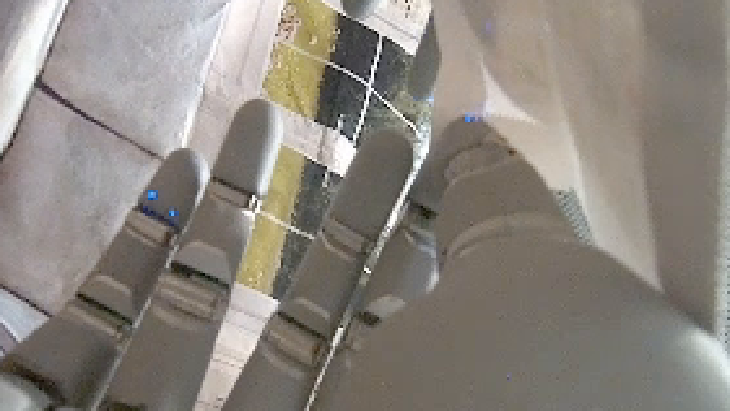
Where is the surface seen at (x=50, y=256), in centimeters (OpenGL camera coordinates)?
(-27.3, -4.0, -47.4)

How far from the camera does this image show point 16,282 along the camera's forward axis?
0.450 m

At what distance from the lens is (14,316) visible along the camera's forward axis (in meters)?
0.445

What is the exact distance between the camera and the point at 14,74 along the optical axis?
1.487 feet

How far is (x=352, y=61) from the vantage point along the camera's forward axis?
27.62 inches

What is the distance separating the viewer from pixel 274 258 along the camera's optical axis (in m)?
0.590

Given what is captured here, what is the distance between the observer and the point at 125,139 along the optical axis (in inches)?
20.87

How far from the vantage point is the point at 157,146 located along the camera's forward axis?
0.550 metres

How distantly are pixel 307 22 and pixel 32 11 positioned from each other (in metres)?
0.303

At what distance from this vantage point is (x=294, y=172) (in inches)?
24.59

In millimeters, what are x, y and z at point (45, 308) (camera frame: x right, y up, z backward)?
(-277, -81, -465)

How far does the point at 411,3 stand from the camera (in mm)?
777

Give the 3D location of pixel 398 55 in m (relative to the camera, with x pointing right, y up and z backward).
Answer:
(0.035, 0.157, -0.741)
